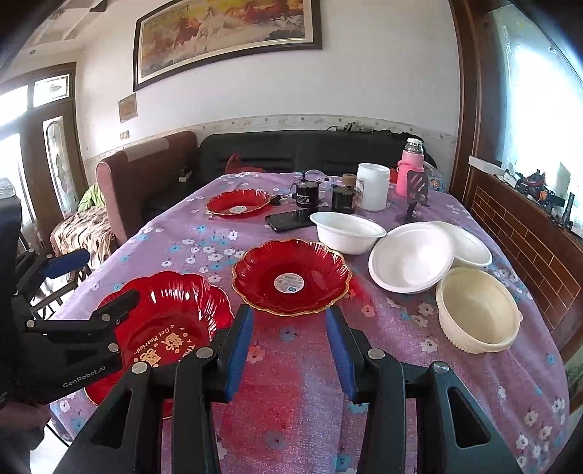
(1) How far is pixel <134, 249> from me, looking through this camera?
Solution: 394 mm
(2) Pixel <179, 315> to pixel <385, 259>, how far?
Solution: 315 mm
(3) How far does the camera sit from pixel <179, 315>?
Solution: 264 mm
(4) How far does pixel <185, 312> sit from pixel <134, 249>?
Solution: 245 mm
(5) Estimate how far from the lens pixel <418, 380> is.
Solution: 61 mm
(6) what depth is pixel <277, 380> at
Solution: 200 mm
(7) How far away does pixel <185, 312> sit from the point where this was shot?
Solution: 264 mm
